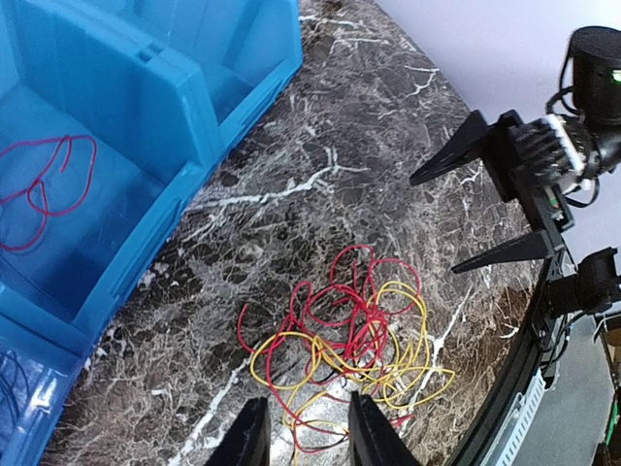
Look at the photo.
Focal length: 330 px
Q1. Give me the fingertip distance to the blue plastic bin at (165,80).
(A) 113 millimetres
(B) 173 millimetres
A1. (B)

